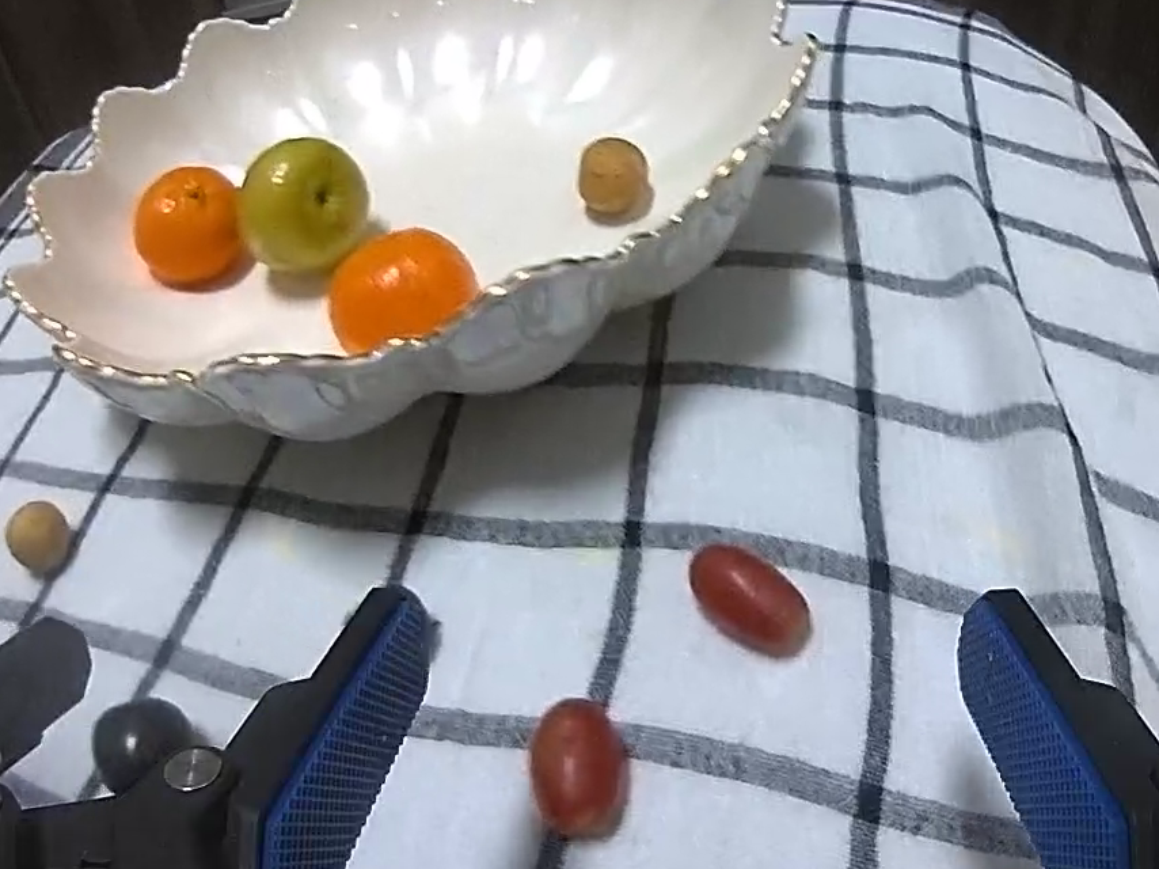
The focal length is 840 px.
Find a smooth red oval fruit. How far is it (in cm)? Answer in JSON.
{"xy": [752, 604], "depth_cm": 17.4}
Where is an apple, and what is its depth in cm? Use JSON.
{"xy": [300, 207], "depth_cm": 25.1}
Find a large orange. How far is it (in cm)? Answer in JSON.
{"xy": [406, 280], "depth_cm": 21.9}
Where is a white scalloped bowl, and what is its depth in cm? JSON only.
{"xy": [466, 78], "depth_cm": 35.6}
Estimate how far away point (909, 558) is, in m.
0.190
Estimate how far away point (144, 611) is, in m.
0.192
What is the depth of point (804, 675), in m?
0.173
